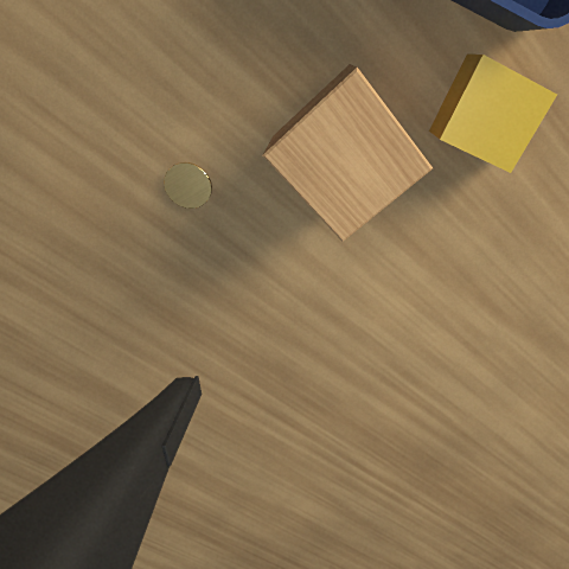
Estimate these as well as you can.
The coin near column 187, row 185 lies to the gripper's left.
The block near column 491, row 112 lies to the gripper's right.
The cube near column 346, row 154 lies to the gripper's left.
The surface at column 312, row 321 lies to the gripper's left.
